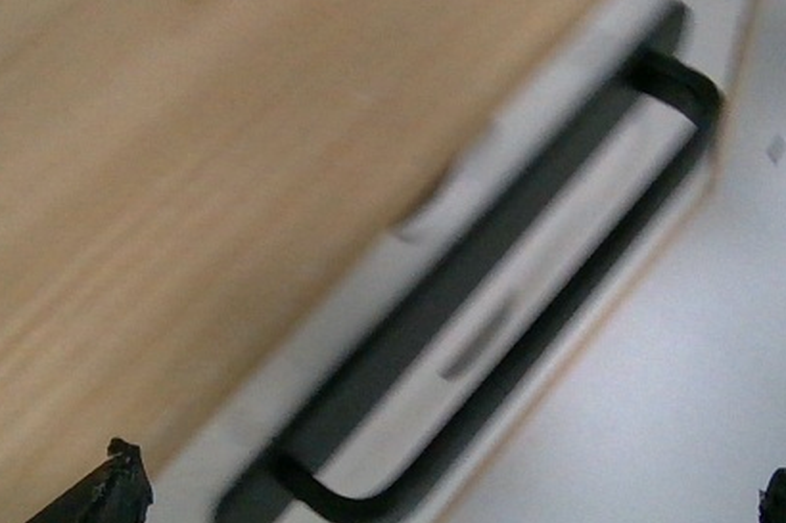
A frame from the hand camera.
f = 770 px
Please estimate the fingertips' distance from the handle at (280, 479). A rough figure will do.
10 cm

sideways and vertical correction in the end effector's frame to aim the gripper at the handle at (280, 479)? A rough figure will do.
3 cm left, 6 cm down

